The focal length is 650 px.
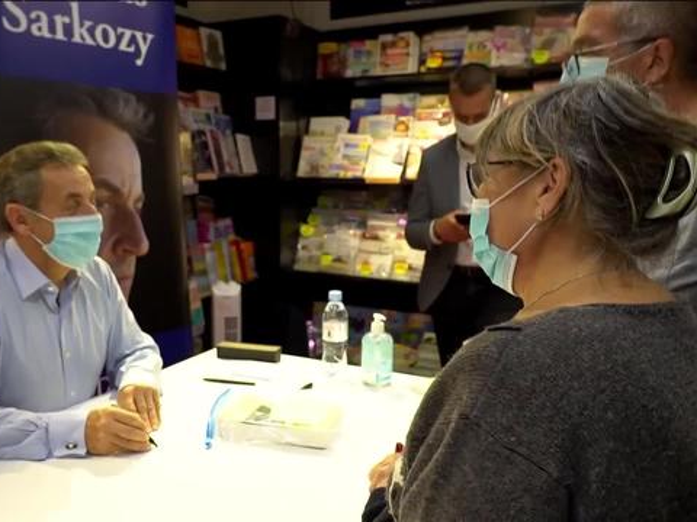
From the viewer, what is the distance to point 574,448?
28.6 inches

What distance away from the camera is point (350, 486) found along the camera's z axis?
136 cm

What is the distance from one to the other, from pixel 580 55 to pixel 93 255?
1452 millimetres

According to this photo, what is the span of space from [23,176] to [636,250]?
1616mm

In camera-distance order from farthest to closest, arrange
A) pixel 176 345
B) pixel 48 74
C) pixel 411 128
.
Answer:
pixel 411 128 → pixel 176 345 → pixel 48 74

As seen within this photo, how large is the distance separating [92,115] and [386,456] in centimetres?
216

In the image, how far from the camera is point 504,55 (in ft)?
12.2

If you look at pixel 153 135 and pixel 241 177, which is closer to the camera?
pixel 153 135

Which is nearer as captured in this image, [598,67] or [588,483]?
[588,483]

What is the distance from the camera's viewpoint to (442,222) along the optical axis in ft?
9.73

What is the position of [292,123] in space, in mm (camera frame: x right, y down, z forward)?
(-378, -923, 4359)

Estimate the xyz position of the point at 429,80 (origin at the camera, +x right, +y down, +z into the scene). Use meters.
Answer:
(0.50, -1.12, 4.09)

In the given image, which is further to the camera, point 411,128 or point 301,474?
point 411,128

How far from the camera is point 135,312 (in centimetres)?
314

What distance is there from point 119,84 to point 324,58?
166cm

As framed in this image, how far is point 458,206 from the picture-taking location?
126 inches

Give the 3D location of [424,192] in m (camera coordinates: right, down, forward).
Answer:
(0.38, -0.34, 3.28)

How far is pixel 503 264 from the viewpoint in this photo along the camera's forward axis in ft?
3.57

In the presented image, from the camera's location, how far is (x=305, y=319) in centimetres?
458

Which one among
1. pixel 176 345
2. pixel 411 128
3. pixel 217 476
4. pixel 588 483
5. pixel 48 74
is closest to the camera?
pixel 588 483

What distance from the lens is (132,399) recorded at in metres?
1.63

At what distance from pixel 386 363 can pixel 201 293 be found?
2284 millimetres

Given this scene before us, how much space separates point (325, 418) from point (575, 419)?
3.07ft
